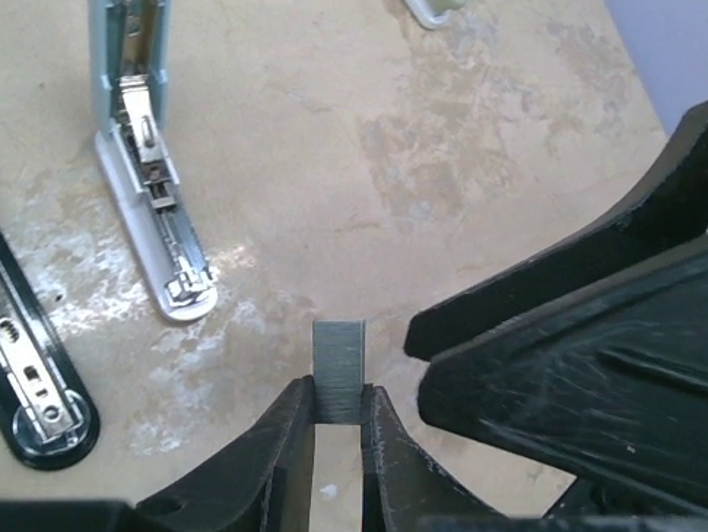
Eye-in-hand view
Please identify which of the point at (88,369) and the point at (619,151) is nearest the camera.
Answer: The point at (88,369).
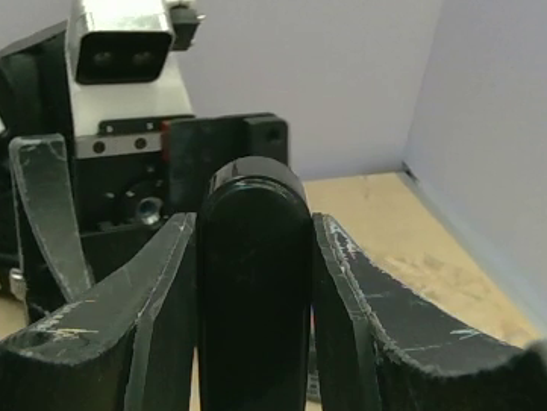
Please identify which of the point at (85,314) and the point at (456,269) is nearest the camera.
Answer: The point at (85,314).
